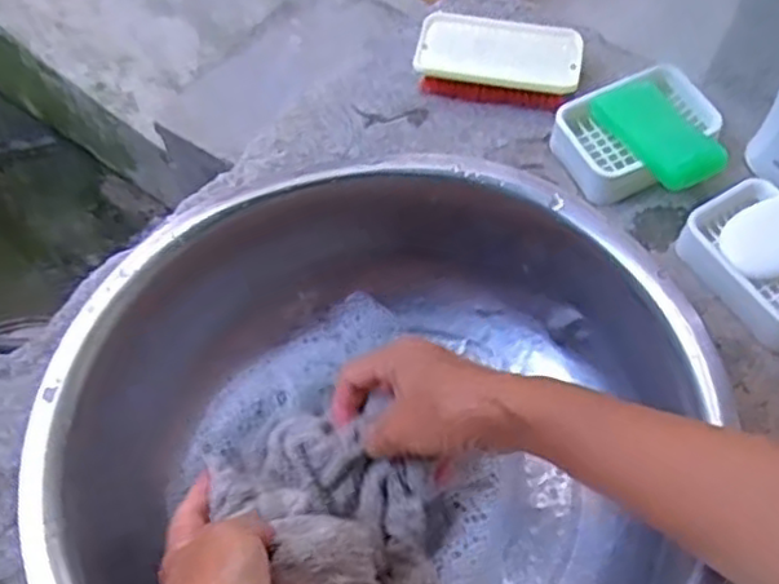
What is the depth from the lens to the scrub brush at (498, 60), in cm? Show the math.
Edges: (414, 52), (581, 73)
Actual span parallel to the image plane: about 13.6 cm
Apparent span = sqrt((581 - 414)^2 + (73 - 52)^2) = 168 px
Focal length: about 810 px
Distance = focal length * actual span / apparent span = 810 * 13.6 / 168 = 65.6 cm
